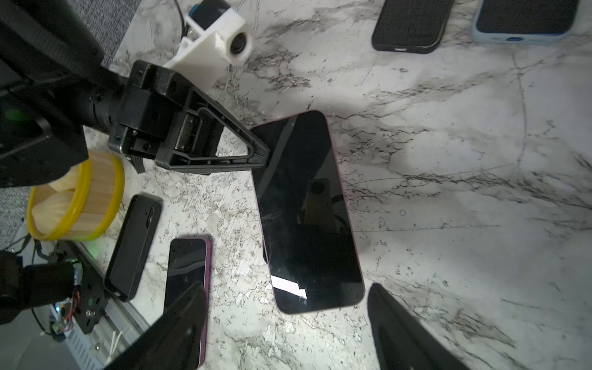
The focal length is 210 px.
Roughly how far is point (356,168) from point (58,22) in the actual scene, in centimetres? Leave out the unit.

27.2

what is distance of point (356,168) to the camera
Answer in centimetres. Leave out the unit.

23.7

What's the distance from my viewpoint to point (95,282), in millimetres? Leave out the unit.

350

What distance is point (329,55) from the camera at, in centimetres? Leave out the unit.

28.2

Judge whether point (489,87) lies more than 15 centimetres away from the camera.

yes

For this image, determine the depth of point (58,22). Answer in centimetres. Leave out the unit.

14.2

